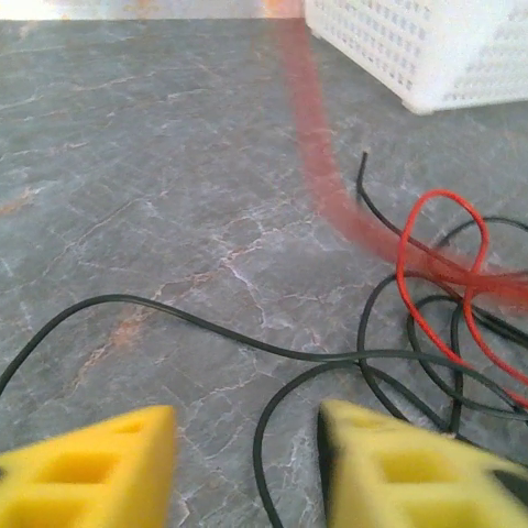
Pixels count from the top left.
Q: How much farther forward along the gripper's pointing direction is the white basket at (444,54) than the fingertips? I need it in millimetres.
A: Approx. 282 mm.
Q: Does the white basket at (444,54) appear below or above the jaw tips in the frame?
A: The white basket at (444,54) appears above the jaw tips in the frame.
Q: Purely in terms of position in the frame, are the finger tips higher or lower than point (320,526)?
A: The finger tips are higher in the frame.
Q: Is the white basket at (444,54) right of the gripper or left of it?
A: The white basket at (444,54)? right.
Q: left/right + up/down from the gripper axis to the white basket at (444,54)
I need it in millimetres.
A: It's 146 mm to the right and 74 mm up.
